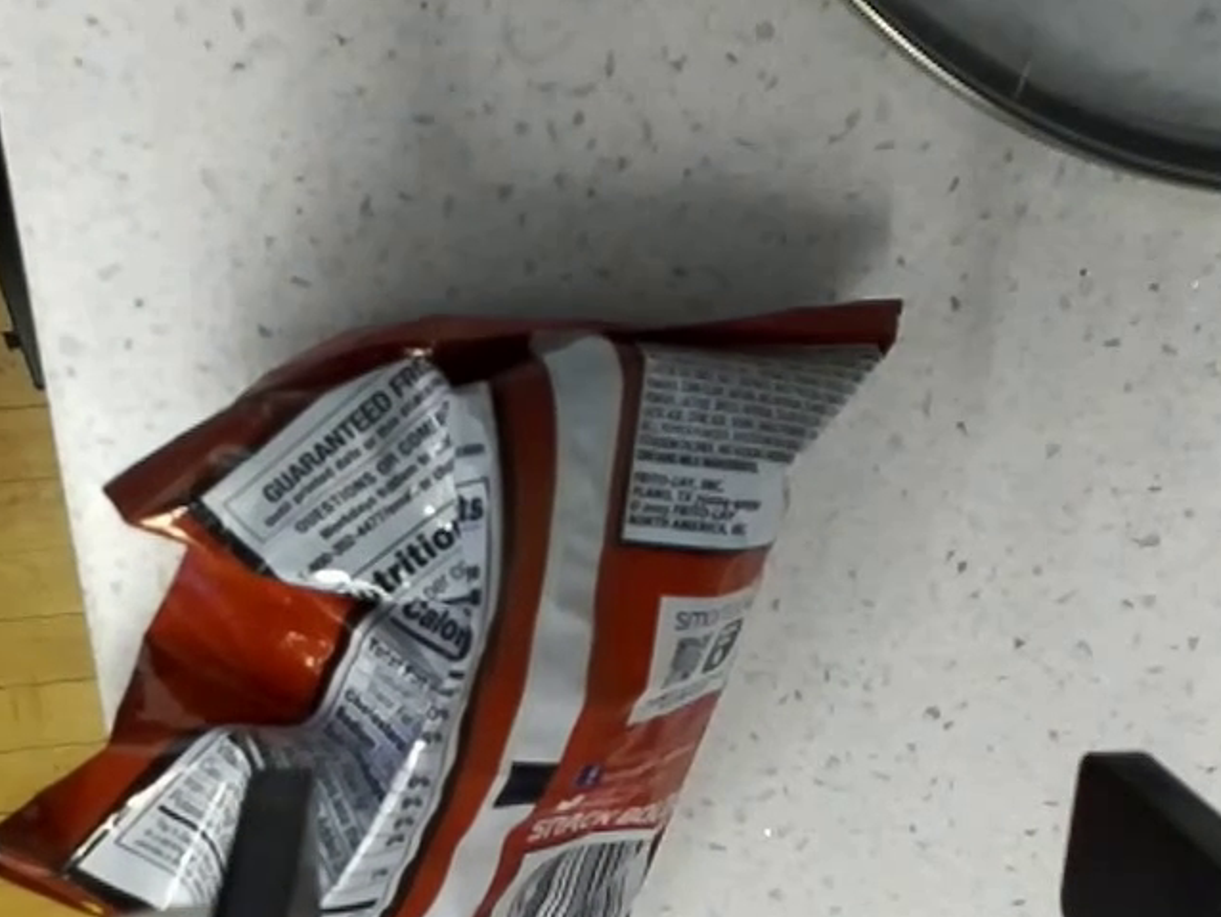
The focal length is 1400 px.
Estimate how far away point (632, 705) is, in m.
0.229
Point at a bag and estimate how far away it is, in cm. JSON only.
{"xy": [534, 638], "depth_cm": 21.7}
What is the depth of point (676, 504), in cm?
22.0
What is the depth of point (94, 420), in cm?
25.5
